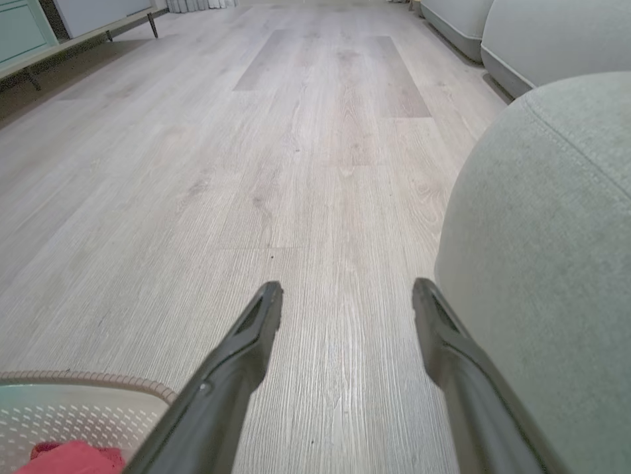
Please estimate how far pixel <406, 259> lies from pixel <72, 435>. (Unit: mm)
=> approximately 519 mm
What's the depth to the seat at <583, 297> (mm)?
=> approximately 162 mm
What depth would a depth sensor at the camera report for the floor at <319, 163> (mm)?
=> approximately 906 mm
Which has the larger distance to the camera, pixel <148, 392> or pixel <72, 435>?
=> pixel <72, 435>
